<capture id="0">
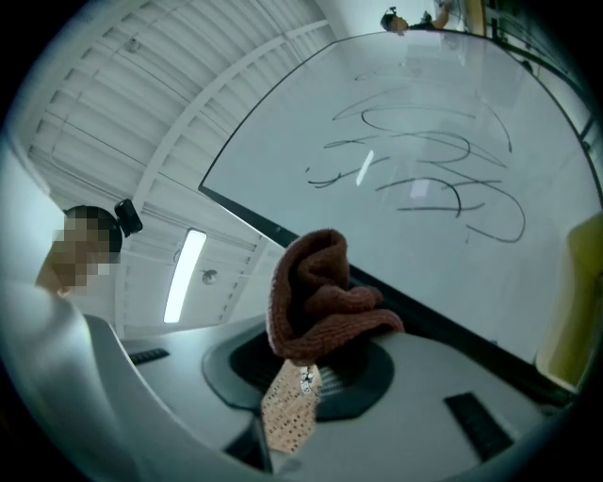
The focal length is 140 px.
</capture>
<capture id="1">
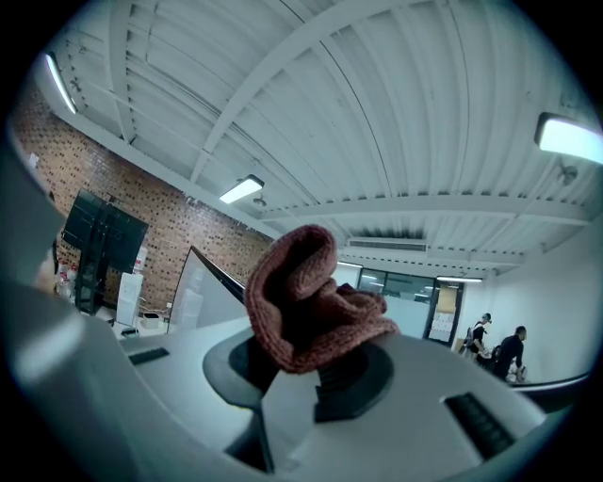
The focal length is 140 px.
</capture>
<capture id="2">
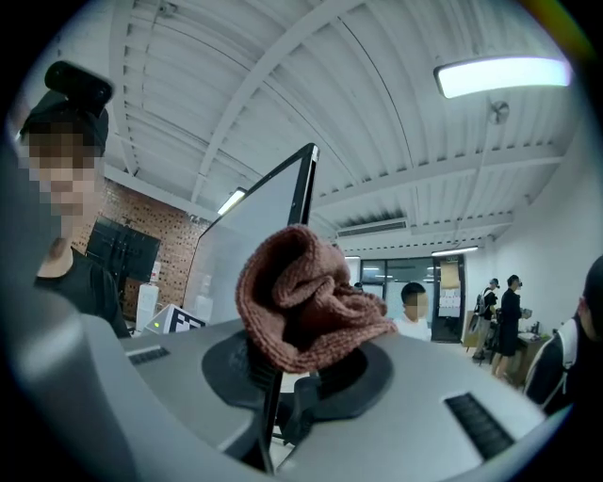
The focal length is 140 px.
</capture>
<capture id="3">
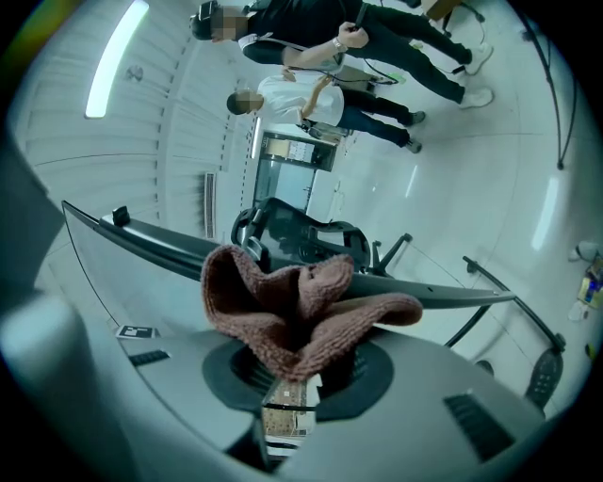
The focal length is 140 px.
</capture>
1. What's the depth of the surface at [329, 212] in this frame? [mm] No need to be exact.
3701 mm
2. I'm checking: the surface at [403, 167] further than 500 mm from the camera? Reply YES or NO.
YES
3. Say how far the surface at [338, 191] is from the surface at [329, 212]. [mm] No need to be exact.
676 mm
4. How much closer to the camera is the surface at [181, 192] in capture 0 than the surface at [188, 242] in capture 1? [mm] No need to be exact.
1061 mm
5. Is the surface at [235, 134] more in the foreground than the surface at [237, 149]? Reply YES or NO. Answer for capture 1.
YES
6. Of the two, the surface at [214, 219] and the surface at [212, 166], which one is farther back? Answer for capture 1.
The surface at [214, 219]
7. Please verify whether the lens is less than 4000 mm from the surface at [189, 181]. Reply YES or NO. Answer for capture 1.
YES
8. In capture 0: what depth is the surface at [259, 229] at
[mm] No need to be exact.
176 mm
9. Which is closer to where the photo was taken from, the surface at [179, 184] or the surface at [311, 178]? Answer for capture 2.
The surface at [311, 178]
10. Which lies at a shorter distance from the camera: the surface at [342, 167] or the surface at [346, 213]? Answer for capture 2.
The surface at [342, 167]
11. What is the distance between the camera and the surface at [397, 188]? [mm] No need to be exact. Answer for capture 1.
1320 mm
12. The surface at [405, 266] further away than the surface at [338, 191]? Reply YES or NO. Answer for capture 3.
NO
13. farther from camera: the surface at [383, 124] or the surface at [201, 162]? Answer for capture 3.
The surface at [201, 162]
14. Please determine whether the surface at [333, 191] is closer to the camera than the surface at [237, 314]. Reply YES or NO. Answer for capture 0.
YES
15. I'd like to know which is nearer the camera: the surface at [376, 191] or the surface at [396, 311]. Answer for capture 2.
The surface at [376, 191]
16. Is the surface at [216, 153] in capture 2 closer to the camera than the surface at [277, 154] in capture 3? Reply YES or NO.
YES
